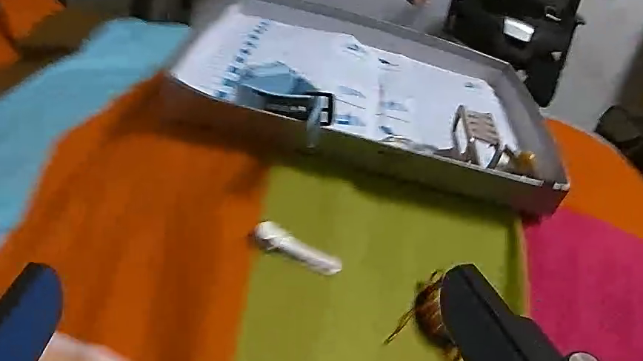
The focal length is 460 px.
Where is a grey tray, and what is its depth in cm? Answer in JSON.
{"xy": [335, 144], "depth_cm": 32.4}
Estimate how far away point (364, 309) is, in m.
0.269
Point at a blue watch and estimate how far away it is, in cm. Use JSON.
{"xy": [280, 86], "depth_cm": 33.5}
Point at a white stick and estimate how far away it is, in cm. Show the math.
Position in the image: (295, 248)
Edge pixels: (255, 228), (336, 274)
Size in the image = √((336 - 255)² + (274 - 228)²) = 93 px
Real size ≈ 6.0 cm
Depth = focal length × real size / size in the image = 460 × 6.0 / 93 = 29.7 cm
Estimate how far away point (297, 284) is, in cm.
26.5
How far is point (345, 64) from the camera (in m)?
0.459
